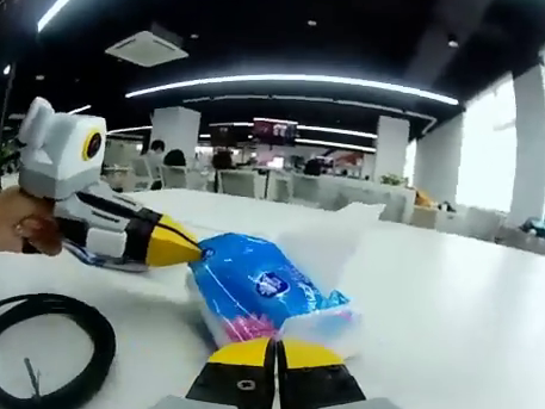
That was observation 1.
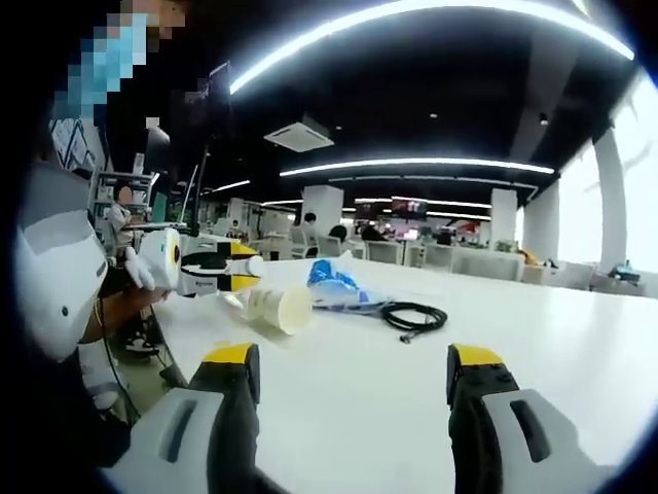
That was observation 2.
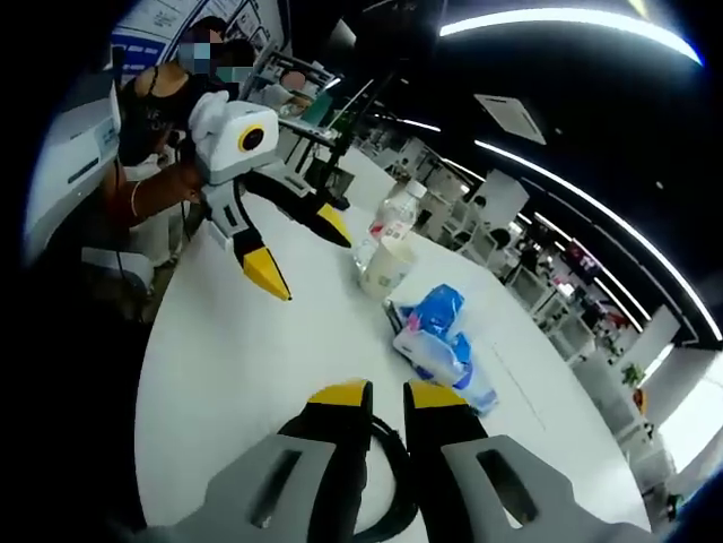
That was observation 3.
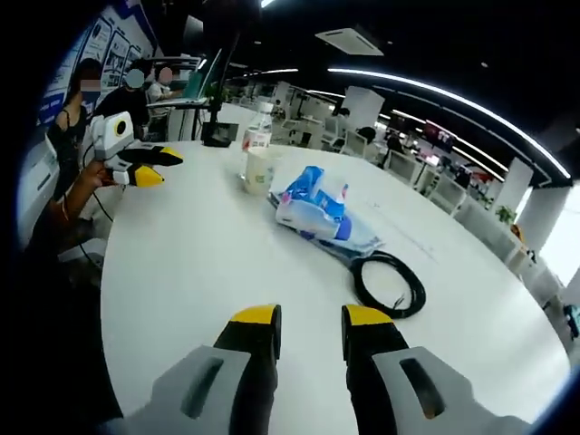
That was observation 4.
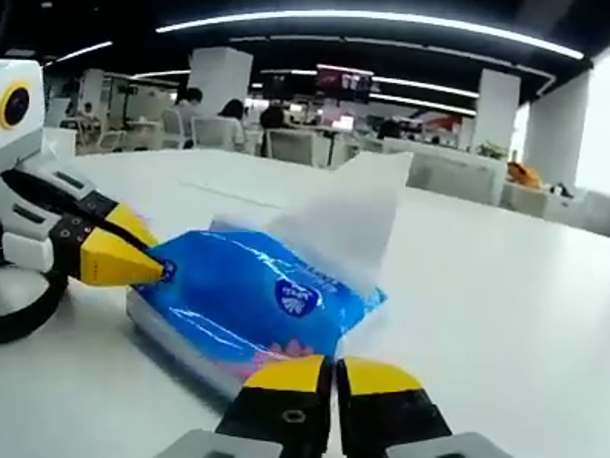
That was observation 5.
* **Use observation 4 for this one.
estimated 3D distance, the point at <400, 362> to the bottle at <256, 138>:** 417 mm
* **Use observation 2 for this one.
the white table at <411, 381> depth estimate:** 211 mm
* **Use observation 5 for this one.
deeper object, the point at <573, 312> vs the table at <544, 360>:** the point at <573, 312>
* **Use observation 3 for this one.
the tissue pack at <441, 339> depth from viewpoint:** 275 mm
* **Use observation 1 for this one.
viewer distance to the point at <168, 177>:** 2808 mm
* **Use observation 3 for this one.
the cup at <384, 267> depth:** 352 mm
